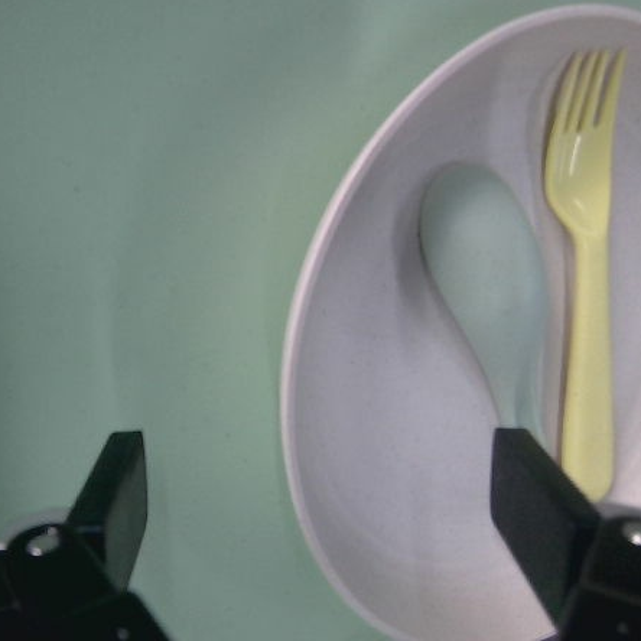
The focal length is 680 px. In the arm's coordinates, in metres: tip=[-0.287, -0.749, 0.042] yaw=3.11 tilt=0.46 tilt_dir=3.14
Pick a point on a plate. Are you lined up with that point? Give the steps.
Plate: pixel (389, 416)
Where the gripper would land: (284, 429)
Gap right in the picture ~ 0.042 m
Gap up in the picture ~ -0.009 m
Picture right, in the arm's axes = (cos(yaw), sin(yaw)) = (cos(3.11), sin(3.11)) = (-1.000, 0.032)
Picture up, in the arm's axes = (-sin(yaw), cos(yaw)) = (-0.032, -1.000)
Move = gap right * picture right + gap up * picture up = 0.042 * (-1.000, 0.032) + (-0.009) * (-0.032, -1.000) = (-0.042, 0.010) m
Target = tip + move = (-0.287, -0.749) + (-0.042, 0.010) = (-0.329, -0.739) m
Length of the move = sqrt((-0.042)**2 + 0.010**2) = 0.043 m
Lined up (within 0.02 m)? 0.043 >= 0.02, so no
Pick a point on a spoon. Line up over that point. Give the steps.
Spoon: pixel (484, 264)
Where the gripper would land: (284, 429)
Gap right in the picture ~ 0.065 m
Gap up in the picture ~ 0.038 m
Picture right, in the arm's axes = (cos(yaw), sin(yaw)) = (cos(3.11), sin(3.11)) = (-1.000, 0.032)
Picture up, in the arm's axes = (-sin(yaw), cos(yaw)) = (-0.032, -1.000)
Move = gap right * picture right + gap up * picture up = 0.065 * (-1.000, 0.032) + 0.038 * (-0.032, -1.000) = (-0.066, -0.036) m
Target = tip + move = (-0.287, -0.749) + (-0.066, -0.036) = (-0.353, -0.785) m
Length of the move = sqrt((-0.066)**2 + (-0.036)**2) = 0.075 m
Already lined up (within 0.02 m)? 0.075 >= 0.02, so no
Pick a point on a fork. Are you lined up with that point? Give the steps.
Fork: pixel (578, 160)
Where the gripper would land: (284, 429)
Gap right in the picture ~ 0.108 m
Gap up in the picture ~ 0.067 m
Picture right, in the arm's axes = (cos(yaw), sin(yaw)) = (cos(3.11), sin(3.11)) = (-1.000, 0.032)
Picture up, in the arm's axes = (-sin(yaw), cos(yaw)) = (-0.032, -1.000)
Move = gap right * picture right + gap up * picture up = 0.108 * (-1.000, 0.032) + 0.067 * (-0.032, -1.000) = (-0.110, -0.064) m
Target = tip + move = (-0.287, -0.749) + (-0.110, -0.064) = (-0.397, -0.813) m
Length of the move = sqrt((-0.110)**2 + (-0.064)**2) = 0.127 m
Lined up (within 0.02 m)? 0.127 >= 0.02, so no
